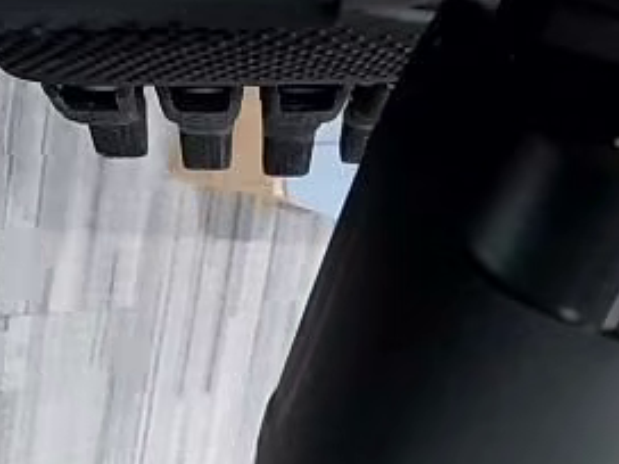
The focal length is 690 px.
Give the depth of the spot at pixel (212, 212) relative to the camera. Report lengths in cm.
110.0 cm
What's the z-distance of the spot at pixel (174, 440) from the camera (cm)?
114.5 cm
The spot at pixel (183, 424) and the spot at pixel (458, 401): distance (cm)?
115.5 cm
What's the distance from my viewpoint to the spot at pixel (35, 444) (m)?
0.900 m
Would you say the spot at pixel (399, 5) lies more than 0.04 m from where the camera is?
yes
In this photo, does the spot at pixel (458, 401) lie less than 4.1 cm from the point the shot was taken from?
no
